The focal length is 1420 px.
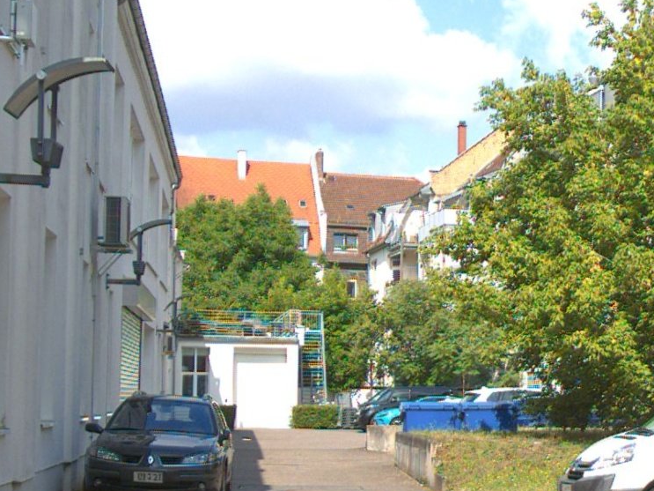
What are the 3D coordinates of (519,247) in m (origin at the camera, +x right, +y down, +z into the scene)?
(3.65, 0.03, 26.81)

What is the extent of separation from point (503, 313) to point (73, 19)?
1005cm

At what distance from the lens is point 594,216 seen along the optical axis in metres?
24.6

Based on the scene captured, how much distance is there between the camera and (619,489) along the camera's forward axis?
50.1 feet

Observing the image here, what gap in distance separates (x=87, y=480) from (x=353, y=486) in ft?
21.1

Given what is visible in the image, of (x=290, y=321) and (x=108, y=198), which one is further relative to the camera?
(x=290, y=321)

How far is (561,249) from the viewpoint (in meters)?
23.3

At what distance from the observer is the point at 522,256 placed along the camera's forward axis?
25.4 m

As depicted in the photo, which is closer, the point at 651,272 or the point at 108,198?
the point at 651,272

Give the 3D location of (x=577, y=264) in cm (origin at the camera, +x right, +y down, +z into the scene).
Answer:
(423, 29, 2380)

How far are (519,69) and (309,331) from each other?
171 ft

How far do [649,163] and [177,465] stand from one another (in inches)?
387

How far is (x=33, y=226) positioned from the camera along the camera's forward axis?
52.3ft

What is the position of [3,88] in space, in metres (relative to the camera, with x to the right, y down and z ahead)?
(-3.06, -1.41, 14.14)

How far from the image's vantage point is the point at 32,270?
625 inches

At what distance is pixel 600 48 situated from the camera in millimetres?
25723

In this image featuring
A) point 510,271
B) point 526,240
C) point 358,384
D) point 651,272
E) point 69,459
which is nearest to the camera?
point 69,459

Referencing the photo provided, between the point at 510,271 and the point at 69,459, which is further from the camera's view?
the point at 510,271

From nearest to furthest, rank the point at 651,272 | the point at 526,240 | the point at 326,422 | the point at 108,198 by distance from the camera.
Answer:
the point at 651,272, the point at 108,198, the point at 526,240, the point at 326,422

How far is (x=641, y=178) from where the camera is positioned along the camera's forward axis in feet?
77.9

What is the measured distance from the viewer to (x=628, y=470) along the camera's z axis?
15273 mm

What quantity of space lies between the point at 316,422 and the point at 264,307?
15726mm

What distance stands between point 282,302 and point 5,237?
216 feet
